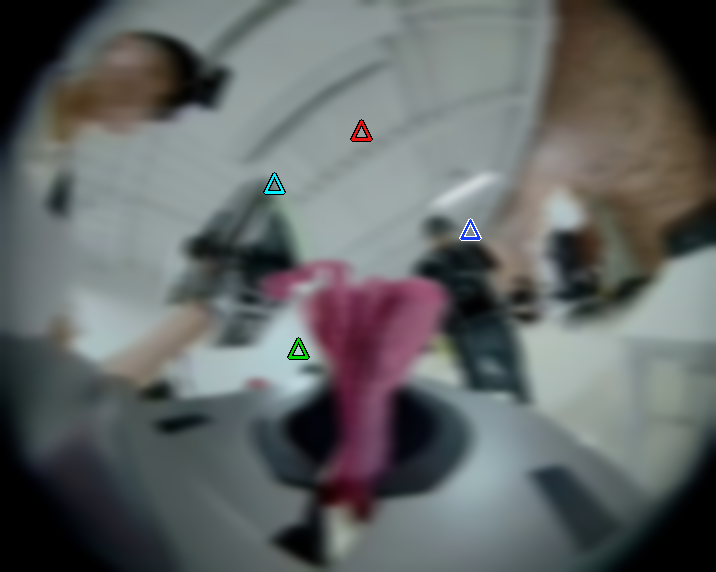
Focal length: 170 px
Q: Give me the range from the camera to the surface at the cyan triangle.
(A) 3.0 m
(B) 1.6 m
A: (B)
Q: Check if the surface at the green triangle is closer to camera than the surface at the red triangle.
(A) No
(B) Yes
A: (A)
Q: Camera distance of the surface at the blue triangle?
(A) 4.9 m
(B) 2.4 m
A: (A)
